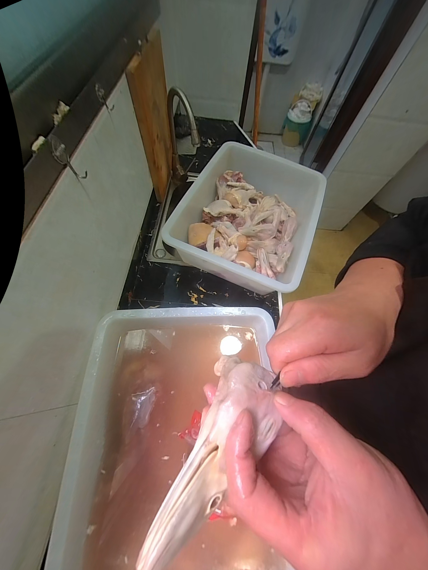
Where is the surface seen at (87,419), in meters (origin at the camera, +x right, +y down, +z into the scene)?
(-0.227, 0.241, 0.355)

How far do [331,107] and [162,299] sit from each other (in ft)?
4.91

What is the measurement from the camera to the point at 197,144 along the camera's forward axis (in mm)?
564

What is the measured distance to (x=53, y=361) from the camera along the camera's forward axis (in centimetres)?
29.8

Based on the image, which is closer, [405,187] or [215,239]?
[215,239]

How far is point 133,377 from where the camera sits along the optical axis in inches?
17.09

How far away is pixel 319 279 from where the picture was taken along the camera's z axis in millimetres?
1474

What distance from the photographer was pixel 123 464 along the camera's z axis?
36.7 centimetres

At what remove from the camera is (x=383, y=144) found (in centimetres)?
92.4

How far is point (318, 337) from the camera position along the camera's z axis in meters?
0.15

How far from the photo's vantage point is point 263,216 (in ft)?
2.13

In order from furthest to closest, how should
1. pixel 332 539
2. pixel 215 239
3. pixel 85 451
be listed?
pixel 215 239 > pixel 85 451 > pixel 332 539

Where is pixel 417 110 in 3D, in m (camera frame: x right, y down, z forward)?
(0.787, -0.676, 0.764)

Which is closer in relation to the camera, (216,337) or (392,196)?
(216,337)

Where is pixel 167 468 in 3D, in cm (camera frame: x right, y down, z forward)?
(-8.7, 34.8, 37.4)

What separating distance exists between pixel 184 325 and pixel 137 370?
5.56 inches

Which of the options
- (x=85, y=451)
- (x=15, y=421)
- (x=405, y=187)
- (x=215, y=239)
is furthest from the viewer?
(x=405, y=187)

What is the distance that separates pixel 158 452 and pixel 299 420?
0.38 metres

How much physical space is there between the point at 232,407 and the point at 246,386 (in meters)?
0.02

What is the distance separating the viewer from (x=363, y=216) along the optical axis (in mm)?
1519

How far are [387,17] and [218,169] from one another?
25.01 inches

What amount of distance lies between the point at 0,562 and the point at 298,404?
0.41 meters

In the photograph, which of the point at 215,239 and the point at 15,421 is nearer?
the point at 15,421
